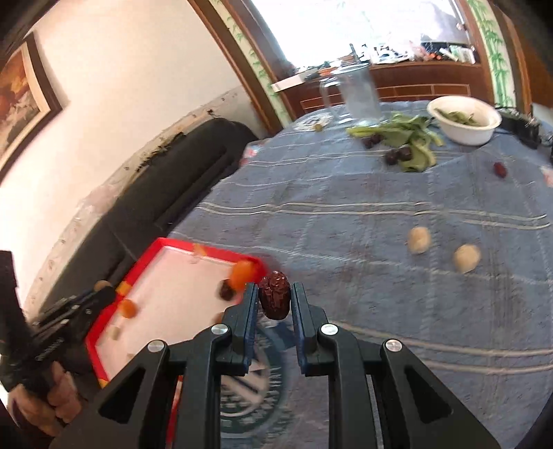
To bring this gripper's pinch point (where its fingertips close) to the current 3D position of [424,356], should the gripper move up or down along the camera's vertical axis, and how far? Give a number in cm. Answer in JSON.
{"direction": "down", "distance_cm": 5.6}

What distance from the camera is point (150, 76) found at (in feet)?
2.976

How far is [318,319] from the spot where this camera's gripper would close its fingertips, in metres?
0.046

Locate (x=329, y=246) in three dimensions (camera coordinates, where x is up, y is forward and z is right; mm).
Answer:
(-14, 232, 62)

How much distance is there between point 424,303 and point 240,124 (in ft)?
4.654

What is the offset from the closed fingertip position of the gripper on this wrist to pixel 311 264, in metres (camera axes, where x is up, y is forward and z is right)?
(0.004, 0.097, 0.039)

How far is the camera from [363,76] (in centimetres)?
30.6

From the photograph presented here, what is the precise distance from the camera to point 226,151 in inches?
46.33

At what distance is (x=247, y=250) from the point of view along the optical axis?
0.288 meters

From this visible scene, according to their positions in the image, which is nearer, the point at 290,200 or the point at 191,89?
the point at 290,200

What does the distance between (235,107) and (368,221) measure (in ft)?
5.279

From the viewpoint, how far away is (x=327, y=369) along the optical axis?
65mm

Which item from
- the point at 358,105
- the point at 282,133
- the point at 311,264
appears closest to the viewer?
the point at 311,264

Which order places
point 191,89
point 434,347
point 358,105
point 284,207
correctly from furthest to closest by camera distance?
point 191,89 → point 358,105 → point 284,207 → point 434,347

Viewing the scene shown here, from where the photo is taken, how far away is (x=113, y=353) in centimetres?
22.8

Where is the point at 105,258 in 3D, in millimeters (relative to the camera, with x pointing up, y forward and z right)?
(-120, 785, -809)

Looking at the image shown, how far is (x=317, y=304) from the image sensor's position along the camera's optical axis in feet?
0.623

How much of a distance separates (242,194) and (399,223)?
0.300m

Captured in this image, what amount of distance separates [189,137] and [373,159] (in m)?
1.118

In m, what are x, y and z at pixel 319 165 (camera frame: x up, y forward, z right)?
(0.124, 0.368, 0.082)

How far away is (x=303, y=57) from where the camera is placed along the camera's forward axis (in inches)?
39.70

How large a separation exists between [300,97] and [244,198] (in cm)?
101.9

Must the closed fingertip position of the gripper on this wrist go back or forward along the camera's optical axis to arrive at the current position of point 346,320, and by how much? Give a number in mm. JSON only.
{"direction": "forward", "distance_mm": 36}

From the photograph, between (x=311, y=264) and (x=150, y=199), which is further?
(x=150, y=199)

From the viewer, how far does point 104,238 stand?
0.792m

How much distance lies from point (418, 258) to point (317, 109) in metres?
1.178

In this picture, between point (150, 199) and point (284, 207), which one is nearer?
point (284, 207)
